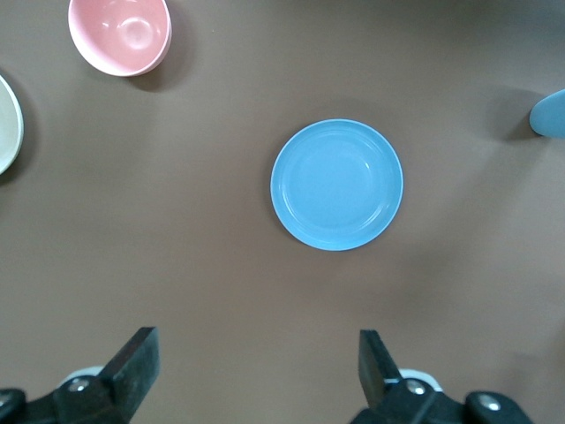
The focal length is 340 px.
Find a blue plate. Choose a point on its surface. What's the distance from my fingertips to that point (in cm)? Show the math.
Where the fingertips would meet: at (262, 337), depth ~ 16.4 cm
Blue plate: at (335, 185), depth ~ 53.3 cm
Forward = object depth - fingertip depth = 53.3 - 16.4 = 36.9 cm
Right of the fingertips ~ 9.0 cm
Down from the fingertips ~ -10.2 cm
Total distance = sqrt(forward**2 + right**2 + down**2) = sqrt(36.9**2 + 9.0**2 + (-10.2)**2) = 39.3 cm
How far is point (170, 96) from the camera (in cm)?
52.0
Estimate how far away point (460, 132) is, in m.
0.52
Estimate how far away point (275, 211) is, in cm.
52.5
